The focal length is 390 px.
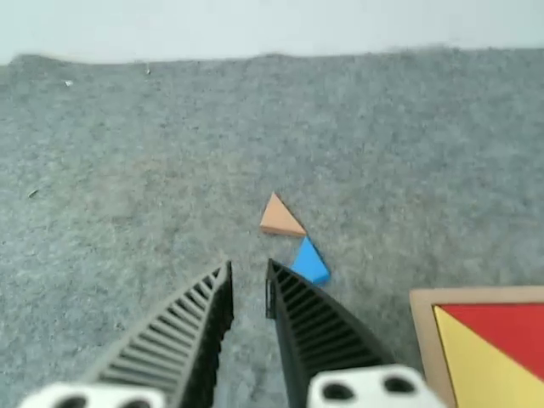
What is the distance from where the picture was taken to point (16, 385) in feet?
0.728

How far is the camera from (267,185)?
0.283 metres

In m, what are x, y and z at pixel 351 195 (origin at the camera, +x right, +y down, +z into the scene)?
(0.060, -0.004, 0.272)

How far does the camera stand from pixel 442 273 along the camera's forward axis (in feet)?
0.750

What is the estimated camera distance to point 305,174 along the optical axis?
0.289 m

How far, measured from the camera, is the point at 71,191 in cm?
31.2

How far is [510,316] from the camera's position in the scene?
19.4cm

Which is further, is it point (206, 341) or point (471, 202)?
point (471, 202)

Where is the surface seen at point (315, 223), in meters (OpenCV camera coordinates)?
(0.034, 0.015, 0.260)

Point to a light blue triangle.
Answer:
(309, 263)

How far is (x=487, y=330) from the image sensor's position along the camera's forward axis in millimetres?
192

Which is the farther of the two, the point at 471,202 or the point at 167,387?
the point at 471,202

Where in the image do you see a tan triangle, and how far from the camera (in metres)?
[279, 218], 0.261 metres

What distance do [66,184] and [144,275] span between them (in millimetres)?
127

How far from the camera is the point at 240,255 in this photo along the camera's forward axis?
0.251 m

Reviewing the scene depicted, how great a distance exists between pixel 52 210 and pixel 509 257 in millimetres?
319

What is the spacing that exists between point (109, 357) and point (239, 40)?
402 millimetres

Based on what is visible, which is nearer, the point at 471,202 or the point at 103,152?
the point at 471,202

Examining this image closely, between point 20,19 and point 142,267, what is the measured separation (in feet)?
1.195
